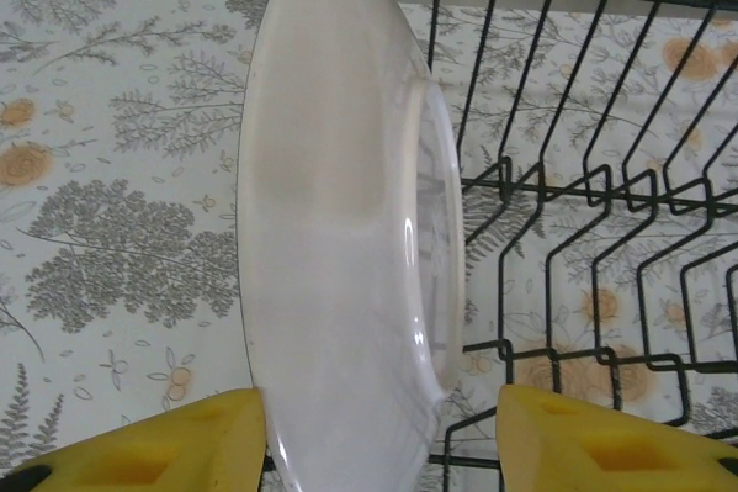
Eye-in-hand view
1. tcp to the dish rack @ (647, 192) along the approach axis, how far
218 millimetres.
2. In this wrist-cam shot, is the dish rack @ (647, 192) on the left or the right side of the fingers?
Right.
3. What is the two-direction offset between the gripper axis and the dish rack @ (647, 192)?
176 millimetres right / 39 millimetres down.
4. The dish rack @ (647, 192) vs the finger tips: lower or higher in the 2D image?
Higher.
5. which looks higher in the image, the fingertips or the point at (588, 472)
The fingertips.
